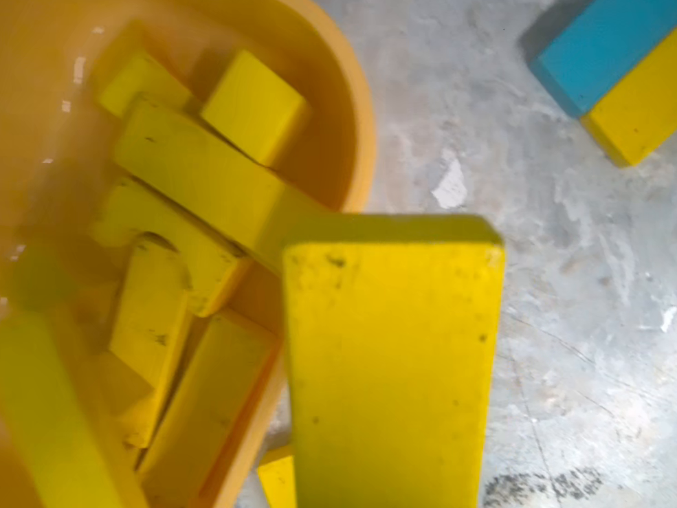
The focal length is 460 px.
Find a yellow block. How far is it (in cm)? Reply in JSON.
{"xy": [392, 283], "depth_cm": 5.8}
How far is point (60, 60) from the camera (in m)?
0.203
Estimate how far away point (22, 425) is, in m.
0.172
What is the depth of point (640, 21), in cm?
18.3
